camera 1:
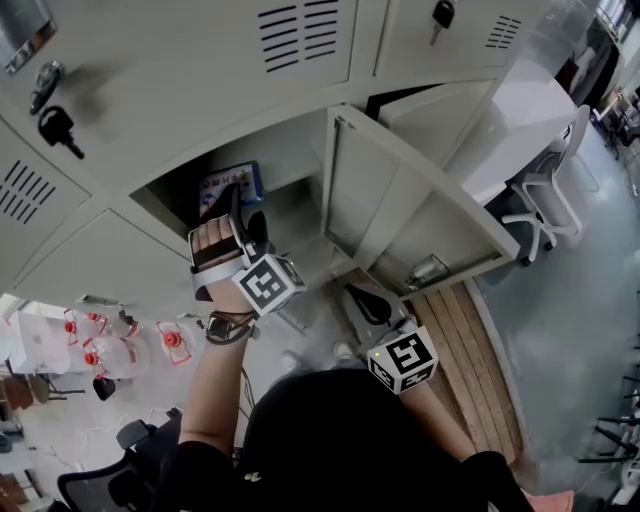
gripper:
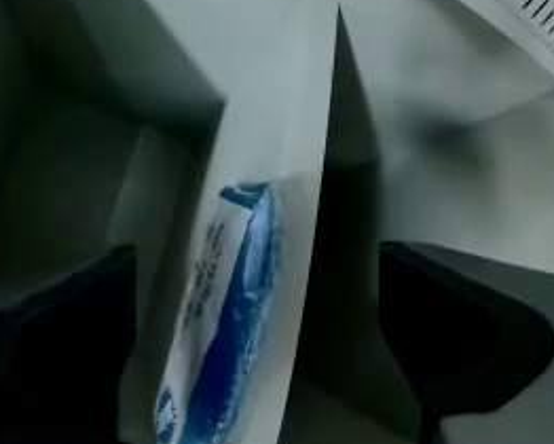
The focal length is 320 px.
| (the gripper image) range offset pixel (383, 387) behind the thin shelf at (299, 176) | 20.6 centimetres |
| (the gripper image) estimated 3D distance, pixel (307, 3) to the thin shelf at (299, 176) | 10.5 centimetres |
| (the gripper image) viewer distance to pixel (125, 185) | 41.4 centimetres |
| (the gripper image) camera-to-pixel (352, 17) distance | 16.5 centimetres |
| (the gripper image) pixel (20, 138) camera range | 34.4 centimetres |
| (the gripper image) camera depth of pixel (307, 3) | 14.8 centimetres |
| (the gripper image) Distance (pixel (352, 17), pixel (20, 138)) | 42.9 centimetres |
